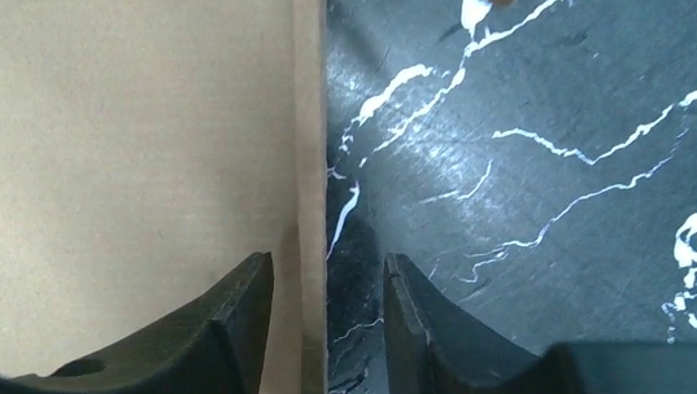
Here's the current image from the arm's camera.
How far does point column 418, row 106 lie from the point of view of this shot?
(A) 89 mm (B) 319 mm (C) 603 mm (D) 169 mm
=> D
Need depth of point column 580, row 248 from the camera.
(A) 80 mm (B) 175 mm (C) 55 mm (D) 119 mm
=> B
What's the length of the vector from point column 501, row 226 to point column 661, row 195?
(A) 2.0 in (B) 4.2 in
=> A
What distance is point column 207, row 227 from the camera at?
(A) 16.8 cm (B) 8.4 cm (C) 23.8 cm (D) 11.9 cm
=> A
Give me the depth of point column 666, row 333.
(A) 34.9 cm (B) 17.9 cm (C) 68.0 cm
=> B
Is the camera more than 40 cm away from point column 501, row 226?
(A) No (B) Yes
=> A
